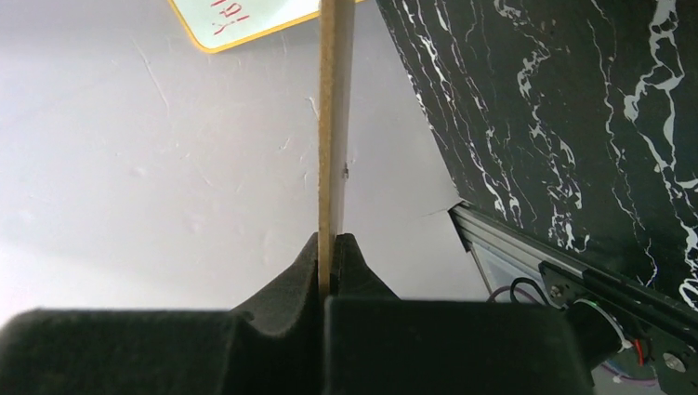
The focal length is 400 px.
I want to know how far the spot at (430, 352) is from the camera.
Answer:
3.1 cm
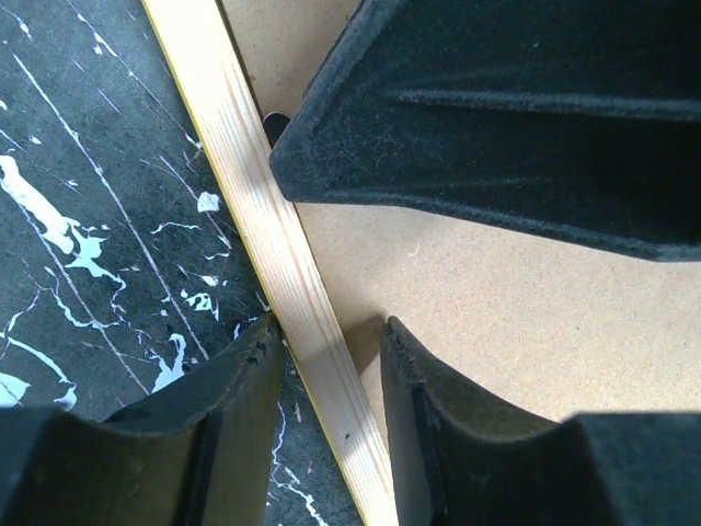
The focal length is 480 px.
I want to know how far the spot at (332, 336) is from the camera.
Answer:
14.7 cm
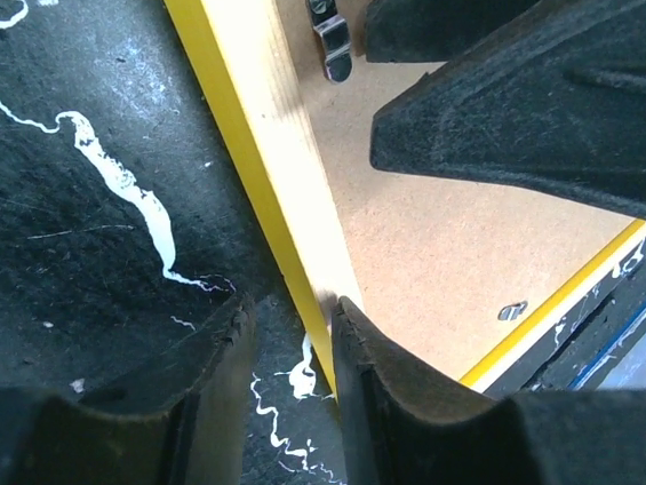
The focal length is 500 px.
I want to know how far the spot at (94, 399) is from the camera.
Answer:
7.2 cm
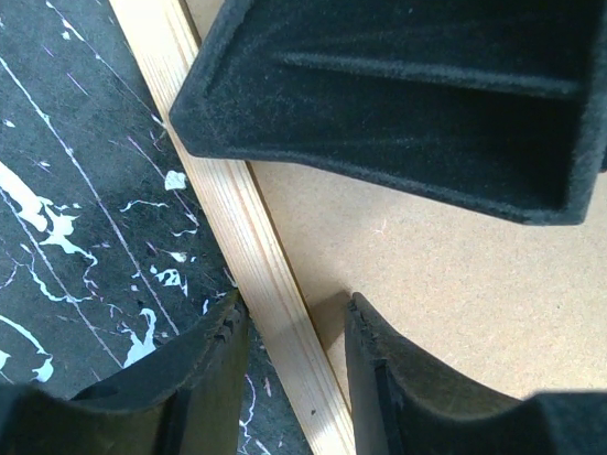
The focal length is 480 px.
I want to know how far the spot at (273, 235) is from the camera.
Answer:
14.0 cm
